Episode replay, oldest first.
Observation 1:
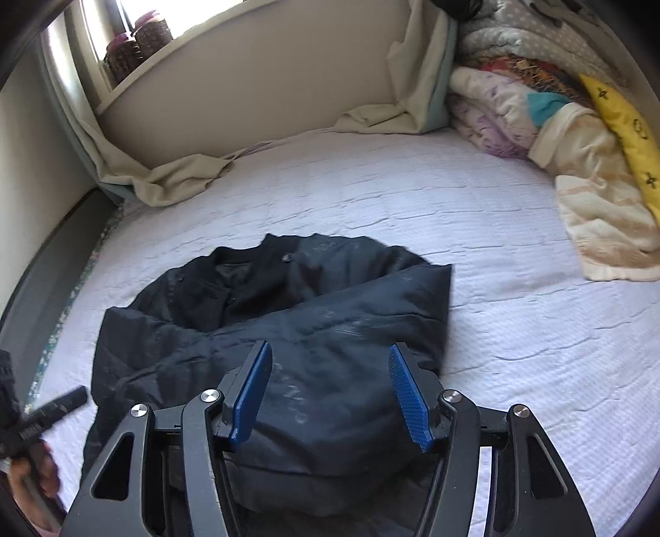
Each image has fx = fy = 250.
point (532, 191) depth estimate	30.4 cm.
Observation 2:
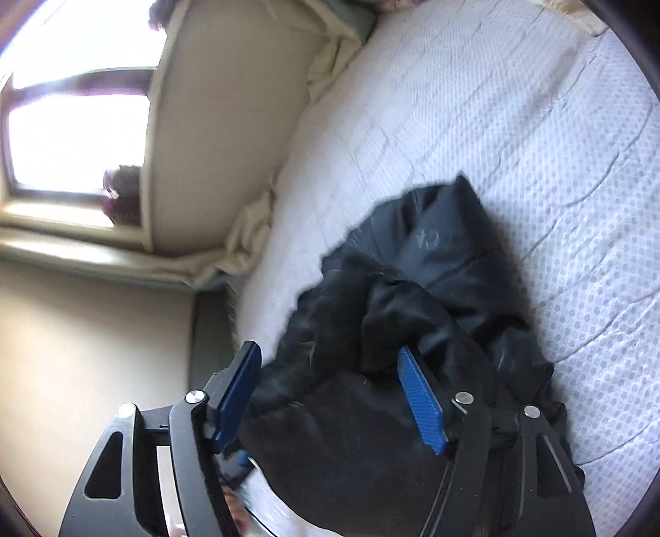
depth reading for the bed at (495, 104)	13.5 cm.
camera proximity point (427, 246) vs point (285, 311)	Point (427, 246).
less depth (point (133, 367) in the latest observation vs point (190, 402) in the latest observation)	Point (190, 402) in the latest observation.
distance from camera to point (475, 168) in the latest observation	16.4 cm.
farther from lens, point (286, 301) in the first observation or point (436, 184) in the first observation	Point (436, 184) in the first observation.
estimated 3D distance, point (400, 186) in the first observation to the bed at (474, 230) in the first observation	15.9 cm.
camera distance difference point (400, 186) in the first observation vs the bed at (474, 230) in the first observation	10.7 cm.
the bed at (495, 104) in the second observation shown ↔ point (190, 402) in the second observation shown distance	26.8 cm.
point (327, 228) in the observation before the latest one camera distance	37.6 cm.
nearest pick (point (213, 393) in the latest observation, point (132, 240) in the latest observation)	Point (213, 393) in the latest observation.
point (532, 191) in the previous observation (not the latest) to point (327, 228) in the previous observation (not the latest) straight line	35.8 cm.
